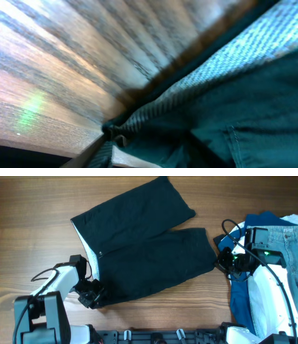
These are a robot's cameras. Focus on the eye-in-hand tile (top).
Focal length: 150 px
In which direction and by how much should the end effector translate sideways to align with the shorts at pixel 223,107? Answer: Right 4.0 cm
